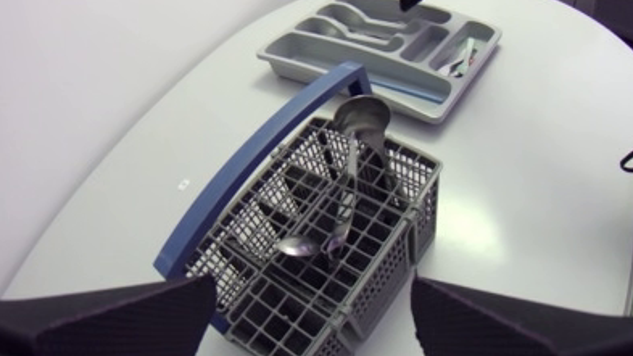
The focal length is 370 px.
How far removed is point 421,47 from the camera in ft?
1.923

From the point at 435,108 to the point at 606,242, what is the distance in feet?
0.932

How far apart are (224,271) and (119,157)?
19.25 inches

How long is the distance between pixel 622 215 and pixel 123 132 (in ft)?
2.925

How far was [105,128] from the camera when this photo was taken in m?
0.669

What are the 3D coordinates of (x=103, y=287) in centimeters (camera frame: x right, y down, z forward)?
(-31.7, 15.9, 45.9)

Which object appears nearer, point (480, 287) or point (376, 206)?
point (376, 206)

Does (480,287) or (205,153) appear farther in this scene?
(205,153)

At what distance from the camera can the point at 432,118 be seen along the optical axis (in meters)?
0.463

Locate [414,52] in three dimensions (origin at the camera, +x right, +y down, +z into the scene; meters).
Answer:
(0.164, -0.213, 0.576)

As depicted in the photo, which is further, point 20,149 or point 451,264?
point 20,149

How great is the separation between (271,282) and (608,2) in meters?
2.219

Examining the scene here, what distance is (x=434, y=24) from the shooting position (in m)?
0.587

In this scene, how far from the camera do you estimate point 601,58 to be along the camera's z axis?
0.505m

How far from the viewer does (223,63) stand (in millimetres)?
763

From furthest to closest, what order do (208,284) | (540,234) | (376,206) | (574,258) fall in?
(540,234) > (574,258) > (376,206) > (208,284)

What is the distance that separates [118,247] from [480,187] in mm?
525

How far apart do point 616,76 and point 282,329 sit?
668 millimetres

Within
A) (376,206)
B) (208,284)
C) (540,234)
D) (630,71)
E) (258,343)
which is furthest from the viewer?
(630,71)

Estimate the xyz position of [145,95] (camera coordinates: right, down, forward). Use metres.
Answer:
(-0.376, -0.182, 0.729)

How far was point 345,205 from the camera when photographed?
0.986 feet

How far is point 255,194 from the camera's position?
33.5cm

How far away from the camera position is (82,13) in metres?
0.545
